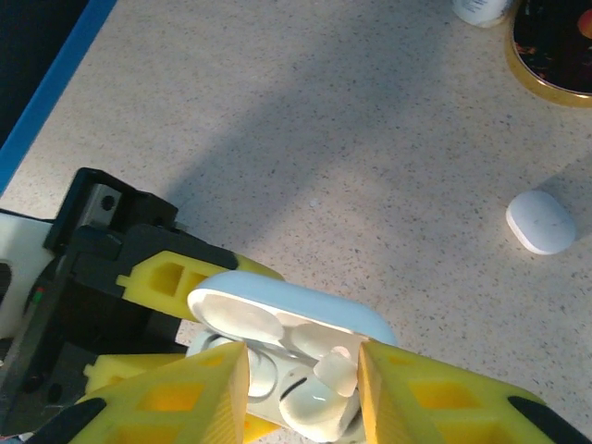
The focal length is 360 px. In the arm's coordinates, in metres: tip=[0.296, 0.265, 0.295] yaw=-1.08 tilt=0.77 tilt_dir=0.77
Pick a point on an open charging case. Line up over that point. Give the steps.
Open charging case: pixel (286, 313)
Where the gripper would land: (306, 359)
Error right in the image ~ -0.003 m
Error up in the image ~ 0.012 m
Image right, in the arm's axes = (cos(yaw), sin(yaw)) = (cos(-1.08), sin(-1.08)) = (0.471, -0.882)
Image up, in the arm's axes = (-sin(yaw), cos(yaw)) = (0.882, 0.471)
Move = error right * image right + error up * image up = -0.003 * (0.471, -0.882) + 0.012 * (0.882, 0.471) = (0.009, 0.008) m
Goal = tip + move = (0.296, 0.265) + (0.009, 0.008) = (0.305, 0.273) m
Length of the move = sqrt(0.009**2 + 0.008**2) = 0.012 m
Already lined up (within 0.02 m)? 0.012 < 0.02, so yes
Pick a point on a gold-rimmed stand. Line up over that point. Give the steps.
Gold-rimmed stand: pixel (555, 42)
Where the gripper would land: (306, 359)
Error right in the image ~ 0.192 m
Error up in the image ~ 0.273 m
Image right, in the arm's axes = (cos(yaw), sin(yaw)) = (cos(-1.08), sin(-1.08)) = (0.471, -0.882)
Image up, in the arm's axes = (-sin(yaw), cos(yaw)) = (0.882, 0.471)
Move = error right * image right + error up * image up = 0.192 * (0.471, -0.882) + 0.273 * (0.882, 0.471) = (0.331, -0.041) m
Goal = tip + move = (0.296, 0.265) + (0.331, -0.041) = (0.627, 0.224) m
Length of the move = sqrt(0.331**2 + (-0.041)**2) = 0.334 m
Already lined up (within 0.02 m)? 0.334 >= 0.02, so no
